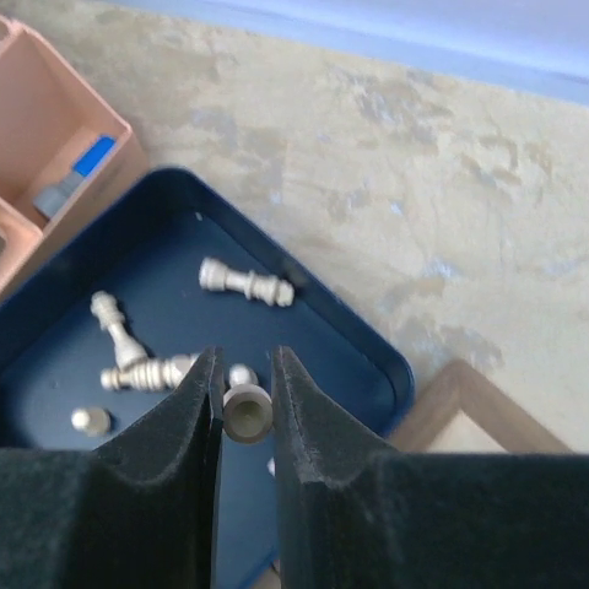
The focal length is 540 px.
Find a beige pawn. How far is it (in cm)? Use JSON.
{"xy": [268, 288], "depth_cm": 31.3}
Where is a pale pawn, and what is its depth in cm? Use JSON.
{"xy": [130, 352], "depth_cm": 30.3}
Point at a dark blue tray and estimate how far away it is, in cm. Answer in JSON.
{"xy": [17, 374], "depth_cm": 31.9}
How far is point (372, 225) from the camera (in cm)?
33.4
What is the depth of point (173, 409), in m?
0.097
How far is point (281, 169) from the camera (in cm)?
35.0
